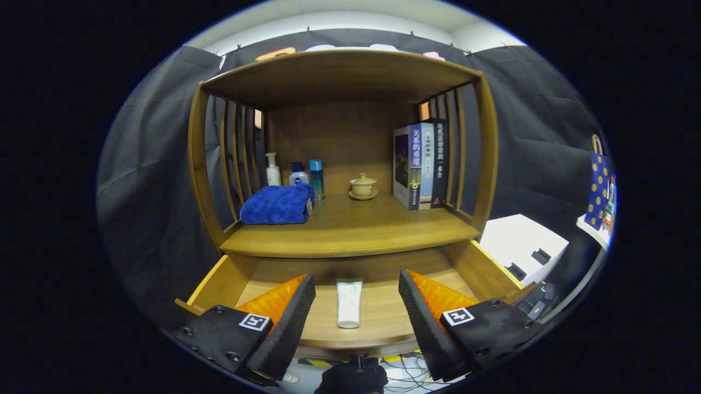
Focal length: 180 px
Seen from the camera, of the saucer at 363,198 and the wooden drawer at 219,281 the further one is the saucer.
Comparing the folded blue towel at 278,204 and the white tube at 348,302, the smaller distance from the camera belongs to the white tube.
The distance from the white tube at 348,302 to the saucer at 363,198 is 15.5 inches.
The 3D distance between the folded blue towel at 278,204 and the wooden drawer at 219,281 comes to 10.2 inches.
Seen from the camera, of the top shelf at 339,70 and the spot at pixel 352,200 the further one is the spot at pixel 352,200.
As far as I can tell, the spot at pixel 269,110 is 22.1 inches from the camera.
The camera depth at the spot at pixel 314,202 is 24.1 inches.
From the viewpoint of this photo, the spot at pixel 413,256 is 17.5 inches away.
